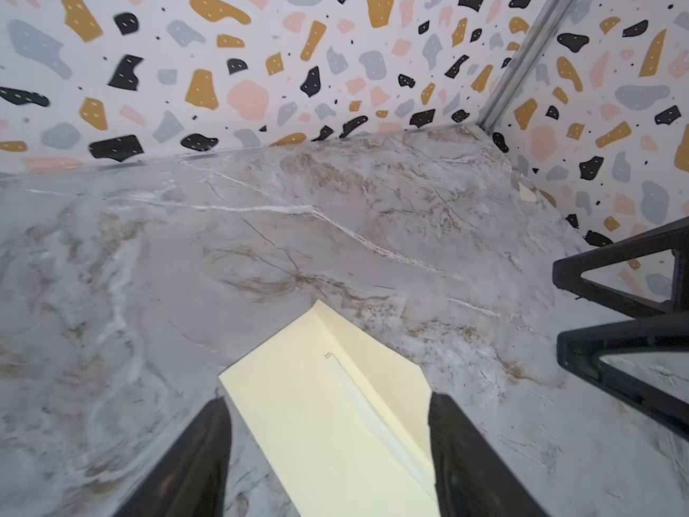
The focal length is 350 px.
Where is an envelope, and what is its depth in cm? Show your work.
Pixel: (328, 397)
Opposite edges: (274, 470), (425, 380)
Size in pixels = √((425 − 274)² + (470 − 380)²) = 176 px
Actual size ≈ 16.1 cm
Distance from the camera = focal length × actual size / size in pixels = 350 × 16.1 / 176 = 32.0 cm
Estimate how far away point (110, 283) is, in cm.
34.6
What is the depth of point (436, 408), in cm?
8.7
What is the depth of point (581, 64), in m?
0.579
